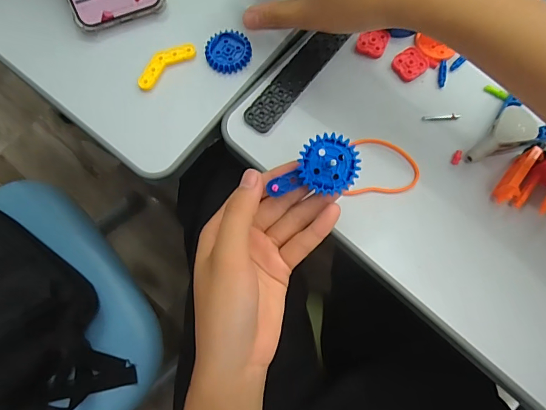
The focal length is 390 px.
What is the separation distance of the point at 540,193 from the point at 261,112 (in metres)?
0.229

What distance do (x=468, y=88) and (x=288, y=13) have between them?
164mm

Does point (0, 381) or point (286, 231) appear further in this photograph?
point (0, 381)

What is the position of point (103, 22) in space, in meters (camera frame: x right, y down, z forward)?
(-0.151, -0.162, 0.345)

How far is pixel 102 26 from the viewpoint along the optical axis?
0.347m

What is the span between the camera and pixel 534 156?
0.945 ft

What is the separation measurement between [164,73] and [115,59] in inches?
1.85

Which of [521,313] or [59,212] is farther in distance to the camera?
[59,212]

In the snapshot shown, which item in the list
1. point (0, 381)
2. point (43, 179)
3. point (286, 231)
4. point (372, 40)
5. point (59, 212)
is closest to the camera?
point (286, 231)

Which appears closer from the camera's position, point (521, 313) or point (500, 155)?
point (521, 313)

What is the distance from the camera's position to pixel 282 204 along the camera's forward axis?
0.274m

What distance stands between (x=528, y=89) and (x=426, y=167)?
0.323ft

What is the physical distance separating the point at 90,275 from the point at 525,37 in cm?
58.4

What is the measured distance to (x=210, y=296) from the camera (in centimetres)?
22.9

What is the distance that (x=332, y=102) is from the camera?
0.332m

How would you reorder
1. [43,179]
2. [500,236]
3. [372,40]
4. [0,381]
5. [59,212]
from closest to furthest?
[500,236]
[372,40]
[0,381]
[59,212]
[43,179]

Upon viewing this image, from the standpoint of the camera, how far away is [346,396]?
430 mm

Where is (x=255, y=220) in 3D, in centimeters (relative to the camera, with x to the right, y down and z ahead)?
(-1.2, 1.1, 27.6)

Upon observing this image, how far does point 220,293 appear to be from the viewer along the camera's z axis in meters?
0.228

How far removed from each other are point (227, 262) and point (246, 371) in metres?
0.068

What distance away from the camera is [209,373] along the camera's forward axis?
0.748ft

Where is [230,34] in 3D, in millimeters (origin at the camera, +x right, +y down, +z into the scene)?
(-38, -150, 341)

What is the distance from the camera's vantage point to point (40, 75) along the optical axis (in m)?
0.340
